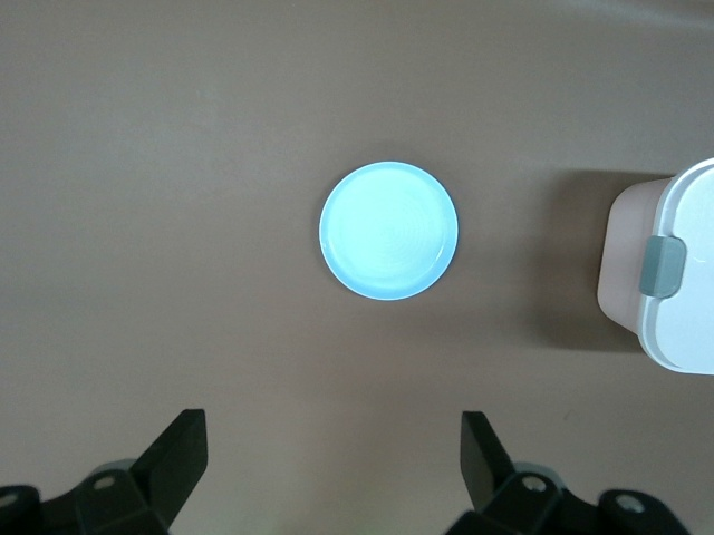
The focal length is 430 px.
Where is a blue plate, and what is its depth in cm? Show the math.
Pixel: (387, 222)
Opposite edges: (319, 230), (456, 230)
Size in pixels = 456 - 319 = 137 px
Physical size ≈ 18.6 cm
Distance from the camera = focal length × physical size / size in pixels = 430 × 18.6 / 137 = 58.4 cm
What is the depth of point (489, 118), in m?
0.58
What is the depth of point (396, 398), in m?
0.64
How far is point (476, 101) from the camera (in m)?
0.57
